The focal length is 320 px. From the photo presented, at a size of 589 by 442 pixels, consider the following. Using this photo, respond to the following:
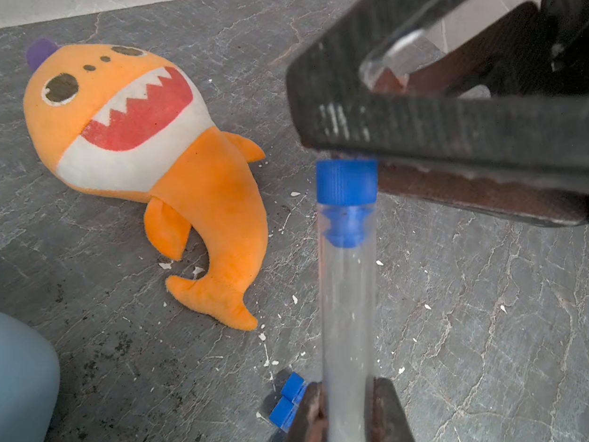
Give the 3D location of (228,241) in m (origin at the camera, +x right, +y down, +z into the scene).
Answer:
(-0.046, 0.014, 0.246)

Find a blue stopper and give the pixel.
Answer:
(347, 186)

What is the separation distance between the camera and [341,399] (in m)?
0.082

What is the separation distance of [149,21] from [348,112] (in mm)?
476

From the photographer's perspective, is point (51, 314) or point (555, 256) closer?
point (51, 314)

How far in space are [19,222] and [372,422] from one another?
0.308 m

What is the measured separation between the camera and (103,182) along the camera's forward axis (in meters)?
0.246

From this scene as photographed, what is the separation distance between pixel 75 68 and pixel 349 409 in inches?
10.54

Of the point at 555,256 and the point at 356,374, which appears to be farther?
the point at 555,256

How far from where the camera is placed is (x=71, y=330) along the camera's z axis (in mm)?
245

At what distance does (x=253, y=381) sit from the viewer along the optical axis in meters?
0.233

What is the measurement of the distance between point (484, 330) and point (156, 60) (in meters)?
0.345

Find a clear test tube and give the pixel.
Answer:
(345, 306)

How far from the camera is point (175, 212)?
0.259 m

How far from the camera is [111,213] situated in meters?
0.295

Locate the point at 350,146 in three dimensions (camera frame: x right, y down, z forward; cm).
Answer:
(1.2, -1.4, 6.2)

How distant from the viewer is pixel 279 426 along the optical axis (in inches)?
8.33

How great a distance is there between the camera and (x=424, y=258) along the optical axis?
295 mm
